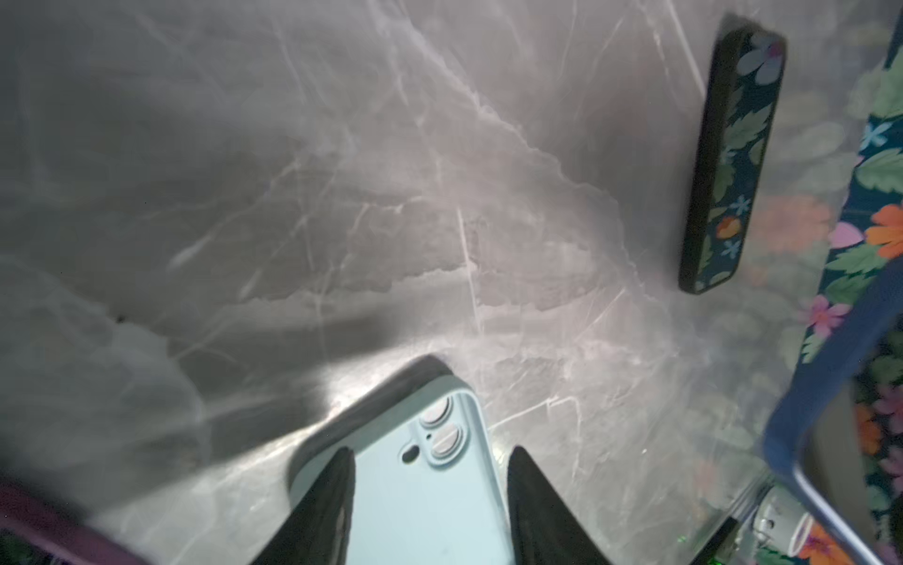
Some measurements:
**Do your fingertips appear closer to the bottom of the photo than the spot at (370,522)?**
no

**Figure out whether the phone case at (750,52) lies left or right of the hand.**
right

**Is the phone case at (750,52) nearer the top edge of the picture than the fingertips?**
yes

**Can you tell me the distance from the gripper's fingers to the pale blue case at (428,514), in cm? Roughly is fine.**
7 cm

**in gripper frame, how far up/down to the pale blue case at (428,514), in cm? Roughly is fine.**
7 cm down

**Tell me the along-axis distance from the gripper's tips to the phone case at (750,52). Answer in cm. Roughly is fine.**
16 cm

